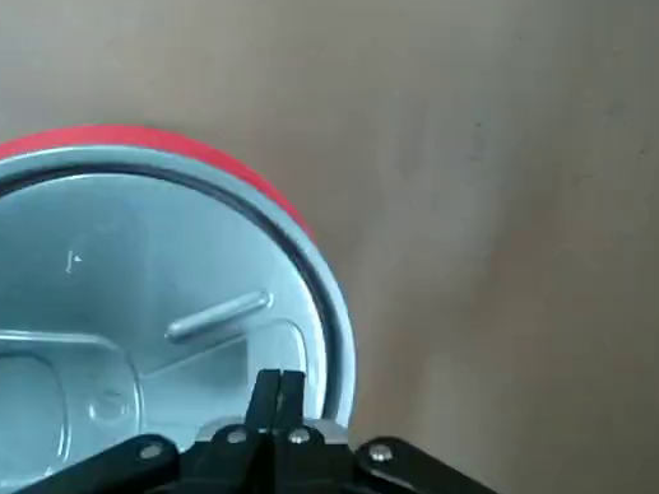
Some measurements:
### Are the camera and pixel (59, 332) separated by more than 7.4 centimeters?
yes

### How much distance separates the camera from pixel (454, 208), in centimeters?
42.7

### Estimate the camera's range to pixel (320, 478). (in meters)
0.091

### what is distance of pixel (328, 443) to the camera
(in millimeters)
108

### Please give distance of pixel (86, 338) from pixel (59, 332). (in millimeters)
9

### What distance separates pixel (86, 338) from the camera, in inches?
6.4

